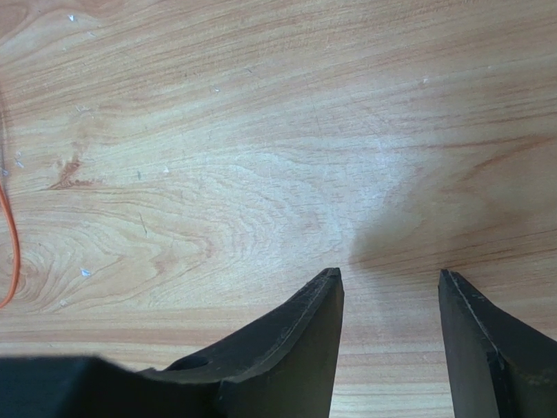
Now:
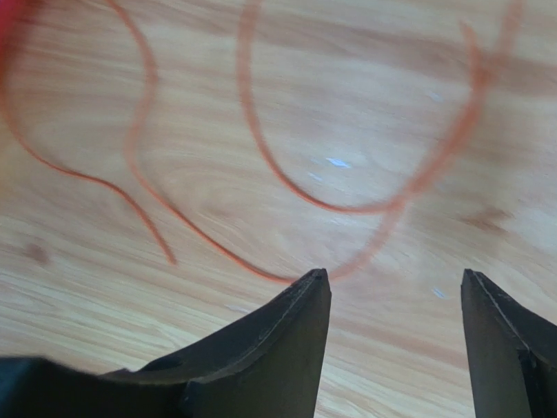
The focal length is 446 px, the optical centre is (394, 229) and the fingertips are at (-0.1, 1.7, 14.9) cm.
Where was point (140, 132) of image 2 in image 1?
out of view
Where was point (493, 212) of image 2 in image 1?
[67, 167]
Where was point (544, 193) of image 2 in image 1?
[89, 124]
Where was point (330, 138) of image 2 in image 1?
out of view
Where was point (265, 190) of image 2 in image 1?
out of view
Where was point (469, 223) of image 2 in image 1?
[59, 187]
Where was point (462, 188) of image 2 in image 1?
[33, 155]
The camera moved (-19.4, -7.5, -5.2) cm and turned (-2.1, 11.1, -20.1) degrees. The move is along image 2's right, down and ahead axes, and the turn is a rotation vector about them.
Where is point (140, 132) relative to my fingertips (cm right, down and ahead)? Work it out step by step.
Same point in image 1: out of view, so can't triangulate
Depth by eye ≈ 22.7 cm
Right of the camera ≈ -13.1 cm
Down from the camera ≈ -5.0 cm
From the fingertips = (right, down, depth) - fingertips = (-13.1, -5.0, 22.7) - (-0.1, 1.7, 14.9) = (-13.0, -6.7, 7.8) cm
Between the fingers? no
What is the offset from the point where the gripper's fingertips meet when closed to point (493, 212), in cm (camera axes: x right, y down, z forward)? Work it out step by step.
Same point in image 1: (67, 167)
Lens distortion: small
With the camera's turn undone = (67, 167) rotated by (2.1, -11.1, 20.1) degrees = (-37, -9)
Parallax in x = -37 - 493 = -530 px
Pixels from centre = -37 - 394 = -431 px
Depth = (focal length · move right - pixels from centre · move ahead) / parallax = (446 · (-19.4) - (-431) · (-5.2)) / (-530) = (-8652.4 - 2241.2) / (-530) = -10893.6 / (-530) = 20.6 cm
Right of the camera = (x - centre x) · depth / focal length = (493 - 394) · 20.6 / 446 = 4.6 cm
Down from the camera = (y - centre y) · depth / focal length = (212 - 229) · 20.6 / 446 = -0.8 cm
From the fingertips = (right, down, depth) - fingertips = (4.6, -0.8, 20.6) - (-0.1, 1.7, 14.9) = (4.7, -2.5, 5.7) cm
Between the fingers? no
